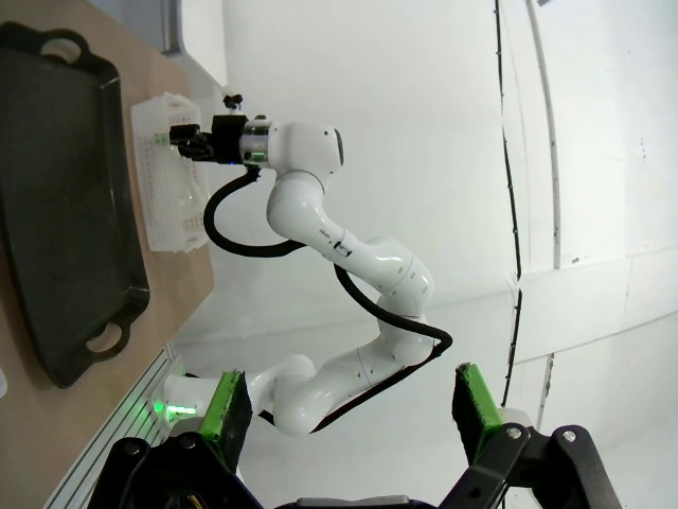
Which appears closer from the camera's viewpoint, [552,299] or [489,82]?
[489,82]

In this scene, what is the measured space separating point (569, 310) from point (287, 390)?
4.782 feet

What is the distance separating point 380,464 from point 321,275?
1.10m

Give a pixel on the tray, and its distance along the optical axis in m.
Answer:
(64, 203), 0.384 m

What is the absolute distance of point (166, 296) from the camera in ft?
2.27

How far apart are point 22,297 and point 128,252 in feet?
0.85

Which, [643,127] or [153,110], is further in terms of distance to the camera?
[643,127]

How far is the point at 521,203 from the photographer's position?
4.859 ft

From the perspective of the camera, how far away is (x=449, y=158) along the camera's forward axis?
55.92 inches

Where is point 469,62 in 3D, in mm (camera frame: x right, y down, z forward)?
(518, -779, 1319)

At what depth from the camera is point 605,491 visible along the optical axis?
6.7 centimetres

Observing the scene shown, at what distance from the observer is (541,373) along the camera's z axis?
1726mm

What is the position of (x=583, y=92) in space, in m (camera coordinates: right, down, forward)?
(1.096, -0.746, 1.360)

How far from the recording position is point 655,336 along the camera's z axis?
173.6 cm

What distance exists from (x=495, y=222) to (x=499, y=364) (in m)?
0.69

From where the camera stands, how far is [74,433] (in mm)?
336

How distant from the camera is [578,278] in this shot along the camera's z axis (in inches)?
62.67
